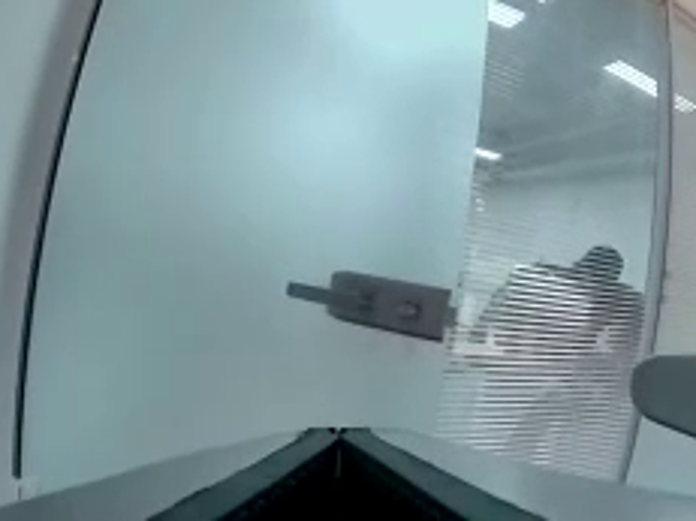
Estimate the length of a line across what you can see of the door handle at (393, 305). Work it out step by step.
Physical size ≈ 23.3 cm
Opposite edges: (294, 283), (447, 317)
Size in the image = √((447 - 294)² + (317 - 283)²) = 157 px
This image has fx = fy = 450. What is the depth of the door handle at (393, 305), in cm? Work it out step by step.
Distance = focal length × physical size / size in the image = 450 × 23.3 / 157 = 66.8 cm
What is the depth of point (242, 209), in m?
0.758
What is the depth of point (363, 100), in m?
0.699
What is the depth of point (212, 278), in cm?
76.4
